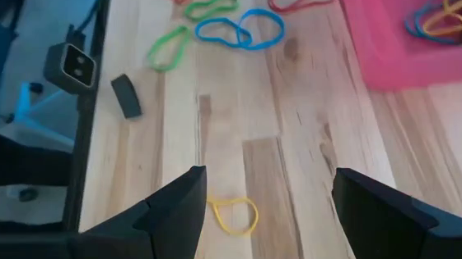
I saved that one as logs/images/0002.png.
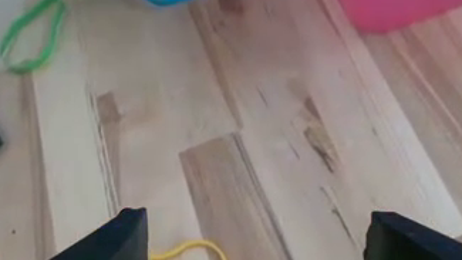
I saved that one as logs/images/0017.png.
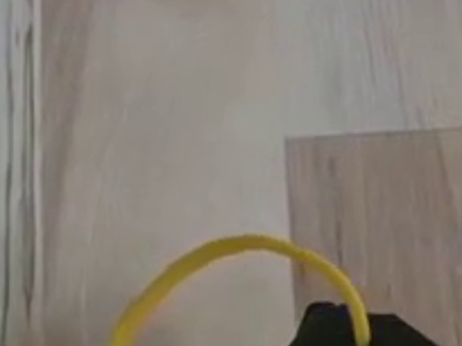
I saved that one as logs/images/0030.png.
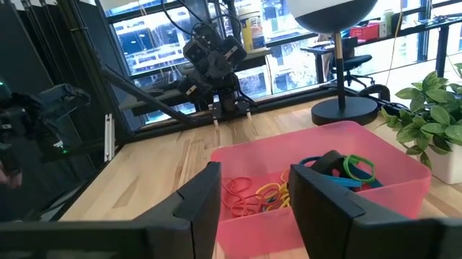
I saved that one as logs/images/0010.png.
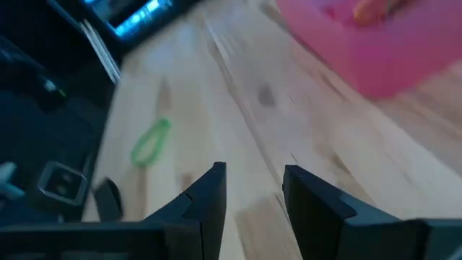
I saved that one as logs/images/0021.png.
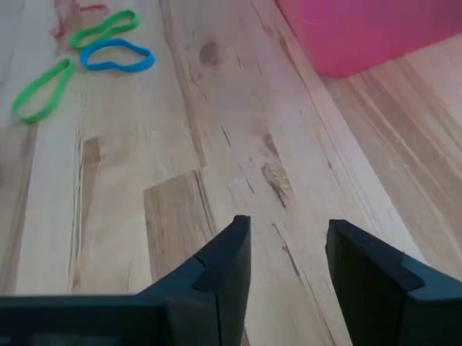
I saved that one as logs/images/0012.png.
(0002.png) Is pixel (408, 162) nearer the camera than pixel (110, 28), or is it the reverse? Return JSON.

{"value": "pixel (408, 162)"}

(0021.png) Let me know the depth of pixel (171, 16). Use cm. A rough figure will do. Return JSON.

{"value_cm": 59}

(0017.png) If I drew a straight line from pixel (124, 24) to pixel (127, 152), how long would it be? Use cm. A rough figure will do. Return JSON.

{"value_cm": 10}

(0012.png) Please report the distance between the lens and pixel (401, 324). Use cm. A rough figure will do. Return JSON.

{"value_cm": 6}

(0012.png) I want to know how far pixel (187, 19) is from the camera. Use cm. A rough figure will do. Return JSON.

{"value_cm": 29}

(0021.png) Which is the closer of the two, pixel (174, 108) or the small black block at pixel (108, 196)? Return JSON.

{"value": "small black block at pixel (108, 196)"}

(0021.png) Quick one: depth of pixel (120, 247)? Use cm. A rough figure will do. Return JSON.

{"value_cm": 4}

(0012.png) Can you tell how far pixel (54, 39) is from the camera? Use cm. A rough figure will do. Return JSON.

{"value_cm": 34}

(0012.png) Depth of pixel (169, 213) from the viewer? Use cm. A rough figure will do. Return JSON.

{"value_cm": 19}

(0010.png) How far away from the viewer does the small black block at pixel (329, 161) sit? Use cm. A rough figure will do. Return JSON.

{"value_cm": 36}

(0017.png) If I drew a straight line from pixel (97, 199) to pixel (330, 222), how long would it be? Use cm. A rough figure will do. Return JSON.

{"value_cm": 14}

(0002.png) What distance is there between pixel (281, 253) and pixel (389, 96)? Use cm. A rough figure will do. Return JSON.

{"value_cm": 18}

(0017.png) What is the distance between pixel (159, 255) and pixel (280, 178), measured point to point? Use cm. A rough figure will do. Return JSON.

{"value_cm": 8}

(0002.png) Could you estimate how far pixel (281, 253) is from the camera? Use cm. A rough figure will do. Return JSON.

{"value_cm": 23}

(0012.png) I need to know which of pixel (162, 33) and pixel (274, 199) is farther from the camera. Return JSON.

{"value": "pixel (162, 33)"}

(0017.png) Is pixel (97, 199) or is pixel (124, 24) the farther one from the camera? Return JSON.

{"value": "pixel (124, 24)"}

